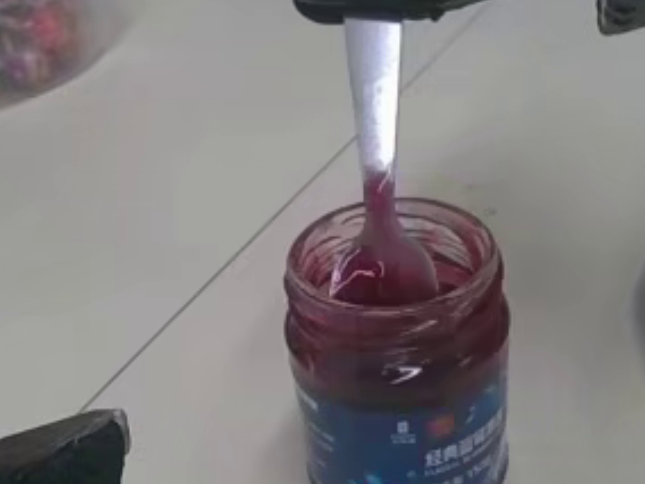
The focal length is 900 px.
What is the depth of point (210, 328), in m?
0.329
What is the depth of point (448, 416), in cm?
21.7
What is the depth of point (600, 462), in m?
0.260
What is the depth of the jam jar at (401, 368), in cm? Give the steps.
Real size ≈ 5.2 cm
Edge pixels: (291, 368), (505, 368)
Apparent size = 505 − 291 = 214 px
Distance from the camera = focal length × real size / apparent size = 900 × 5.2 / 214 = 21.9 cm
